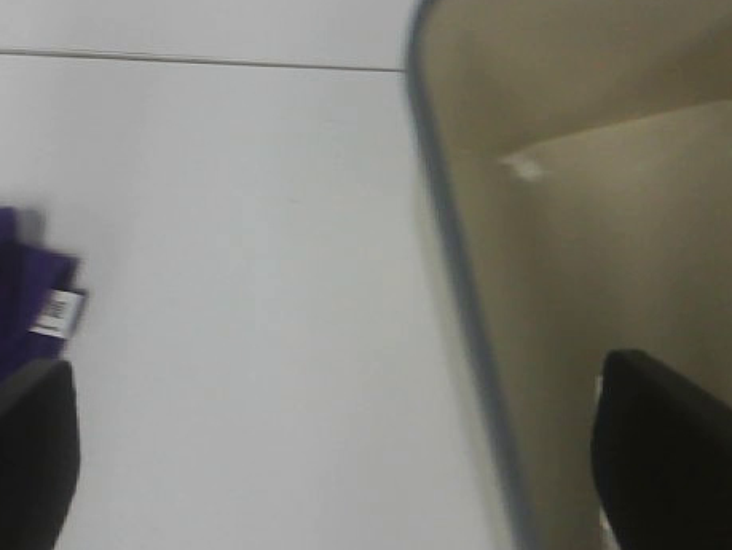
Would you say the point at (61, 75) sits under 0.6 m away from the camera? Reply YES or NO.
YES
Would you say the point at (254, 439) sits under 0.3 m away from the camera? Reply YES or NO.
NO
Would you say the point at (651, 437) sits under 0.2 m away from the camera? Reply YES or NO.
YES
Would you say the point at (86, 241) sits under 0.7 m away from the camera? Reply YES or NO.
YES
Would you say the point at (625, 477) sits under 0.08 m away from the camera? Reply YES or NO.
NO
